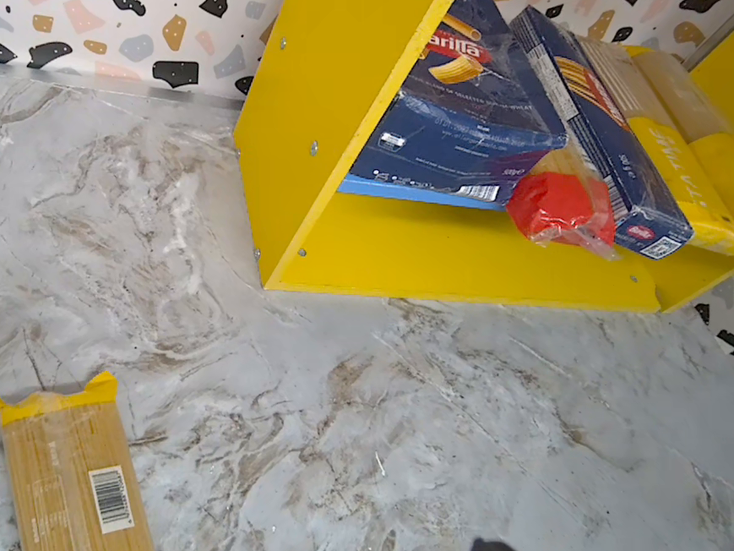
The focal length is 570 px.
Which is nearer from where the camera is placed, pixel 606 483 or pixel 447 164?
pixel 447 164

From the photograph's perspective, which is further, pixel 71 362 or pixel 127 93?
pixel 127 93

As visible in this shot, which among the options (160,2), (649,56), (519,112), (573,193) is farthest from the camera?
(649,56)

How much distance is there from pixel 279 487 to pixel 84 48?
478 mm

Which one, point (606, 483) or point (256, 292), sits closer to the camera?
point (256, 292)

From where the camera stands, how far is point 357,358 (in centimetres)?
54.3

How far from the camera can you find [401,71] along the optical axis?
376 millimetres

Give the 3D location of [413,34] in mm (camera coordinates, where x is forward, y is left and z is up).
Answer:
(360, -23, 133)

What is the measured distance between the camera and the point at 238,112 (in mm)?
657

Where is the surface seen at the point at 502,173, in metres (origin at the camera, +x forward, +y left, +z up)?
(0.473, -0.091, 0.071)

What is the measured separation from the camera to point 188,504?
395 mm

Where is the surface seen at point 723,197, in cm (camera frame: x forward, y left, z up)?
(64.4, -30.4, 6.8)

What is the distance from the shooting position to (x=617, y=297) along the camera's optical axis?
0.76 m

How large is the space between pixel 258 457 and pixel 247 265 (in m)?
0.17

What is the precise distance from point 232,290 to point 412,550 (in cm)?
24.1

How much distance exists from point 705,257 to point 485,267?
24.3 cm

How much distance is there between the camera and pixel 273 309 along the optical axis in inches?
20.70

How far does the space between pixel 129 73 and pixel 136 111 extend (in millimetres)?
75

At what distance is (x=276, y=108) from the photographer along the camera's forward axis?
0.53m

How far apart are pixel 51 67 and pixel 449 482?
0.56m

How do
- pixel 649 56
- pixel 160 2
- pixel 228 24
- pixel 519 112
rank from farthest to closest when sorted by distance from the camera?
1. pixel 649 56
2. pixel 228 24
3. pixel 160 2
4. pixel 519 112

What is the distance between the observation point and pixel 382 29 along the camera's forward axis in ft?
1.27

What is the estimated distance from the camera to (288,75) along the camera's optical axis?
50.7cm
